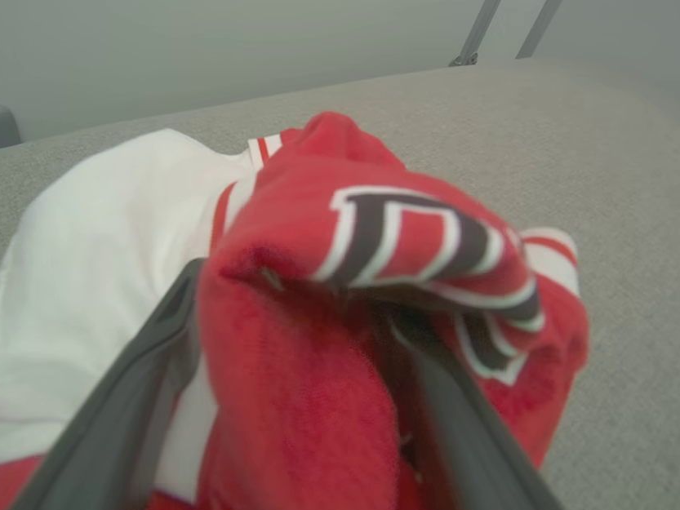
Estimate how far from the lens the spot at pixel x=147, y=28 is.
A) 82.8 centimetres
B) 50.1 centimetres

B

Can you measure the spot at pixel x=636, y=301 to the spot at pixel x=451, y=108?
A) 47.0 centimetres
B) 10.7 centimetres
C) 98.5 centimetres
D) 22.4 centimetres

D

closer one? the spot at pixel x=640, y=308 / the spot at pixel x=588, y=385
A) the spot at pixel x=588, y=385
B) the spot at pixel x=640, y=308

A

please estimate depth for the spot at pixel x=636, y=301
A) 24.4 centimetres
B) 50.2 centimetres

A

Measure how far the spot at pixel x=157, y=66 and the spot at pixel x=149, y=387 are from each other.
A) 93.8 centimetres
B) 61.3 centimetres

B

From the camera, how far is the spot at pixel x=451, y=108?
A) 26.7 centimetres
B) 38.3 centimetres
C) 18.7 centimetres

B

